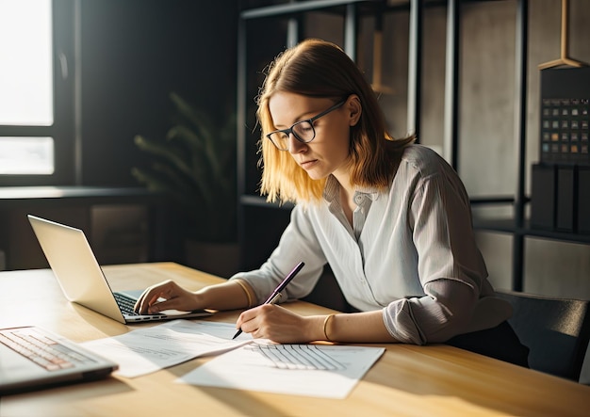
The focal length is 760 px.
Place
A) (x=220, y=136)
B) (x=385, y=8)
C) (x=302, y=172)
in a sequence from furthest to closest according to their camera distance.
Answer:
(x=220, y=136), (x=385, y=8), (x=302, y=172)

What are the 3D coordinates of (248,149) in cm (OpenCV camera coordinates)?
(-25, -32, 412)

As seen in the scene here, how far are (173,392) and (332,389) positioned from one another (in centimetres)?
25

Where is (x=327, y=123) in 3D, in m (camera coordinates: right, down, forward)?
(0.08, -0.20, 1.75)

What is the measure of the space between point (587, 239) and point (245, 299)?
50.5 inches

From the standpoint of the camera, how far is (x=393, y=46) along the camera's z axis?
413cm

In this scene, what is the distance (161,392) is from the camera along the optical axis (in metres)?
1.18

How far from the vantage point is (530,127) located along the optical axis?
134 inches

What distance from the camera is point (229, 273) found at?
169 inches

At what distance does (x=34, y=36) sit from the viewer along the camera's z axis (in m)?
4.16

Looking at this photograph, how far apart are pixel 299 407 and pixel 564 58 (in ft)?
6.98

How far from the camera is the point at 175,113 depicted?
454 centimetres

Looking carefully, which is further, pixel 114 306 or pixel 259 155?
pixel 259 155

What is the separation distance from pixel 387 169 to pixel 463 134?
81.7 inches

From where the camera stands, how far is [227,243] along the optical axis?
14.3ft

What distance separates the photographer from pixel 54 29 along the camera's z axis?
13.7 feet

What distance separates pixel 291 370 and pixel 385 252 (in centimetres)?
54

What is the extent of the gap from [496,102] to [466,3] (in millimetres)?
490

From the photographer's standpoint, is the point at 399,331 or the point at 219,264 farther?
the point at 219,264

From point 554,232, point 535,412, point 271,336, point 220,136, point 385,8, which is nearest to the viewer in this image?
point 535,412

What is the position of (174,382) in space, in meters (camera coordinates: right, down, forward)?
(-0.19, 0.28, 1.23)

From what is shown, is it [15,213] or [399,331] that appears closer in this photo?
[399,331]

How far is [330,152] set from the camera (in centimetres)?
178
